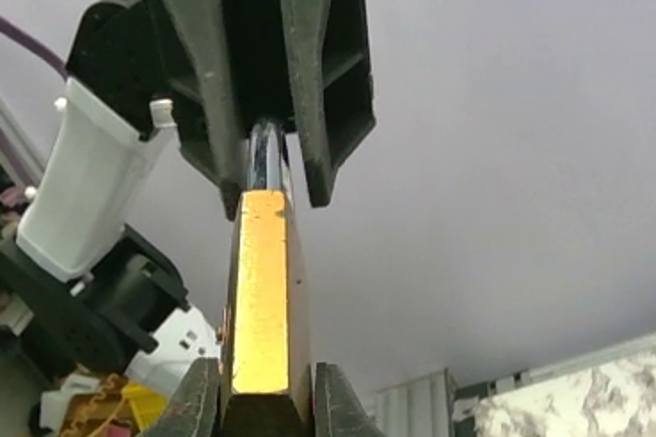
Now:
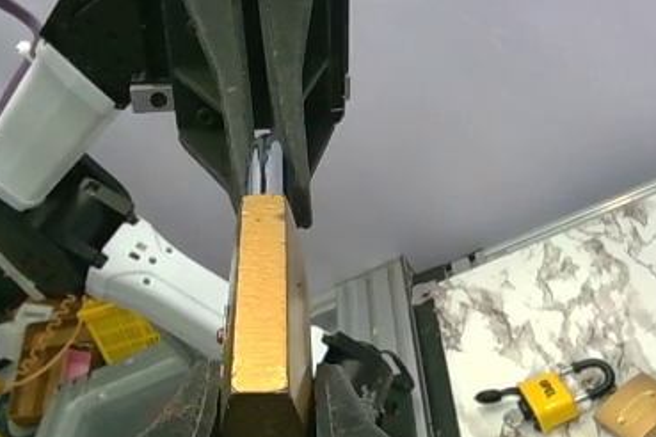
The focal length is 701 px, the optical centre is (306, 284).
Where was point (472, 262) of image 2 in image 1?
[517, 382]
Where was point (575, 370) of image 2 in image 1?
out of view
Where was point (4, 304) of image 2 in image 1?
[54, 373]
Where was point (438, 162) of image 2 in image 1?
[488, 279]
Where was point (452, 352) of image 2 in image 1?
out of view
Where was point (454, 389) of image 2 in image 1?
out of view
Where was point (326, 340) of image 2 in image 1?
out of view
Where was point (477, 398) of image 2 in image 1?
out of view
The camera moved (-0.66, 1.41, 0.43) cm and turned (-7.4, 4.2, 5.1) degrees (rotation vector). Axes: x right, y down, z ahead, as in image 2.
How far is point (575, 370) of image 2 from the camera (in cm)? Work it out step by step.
Match in image 1: out of view, so can't triangulate
Estimated depth ~ 59.8 cm
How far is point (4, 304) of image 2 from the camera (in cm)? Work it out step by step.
Match in image 1: (54, 373)
Lens distortion: small
With the camera's turn undone = (54, 373) rotated by (7.4, -4.2, -5.1) degrees = (2, 308)
Disparity in y = 308 - 304 = 4 px, too small to triangulate
Estimated depth ~ 280.1 cm
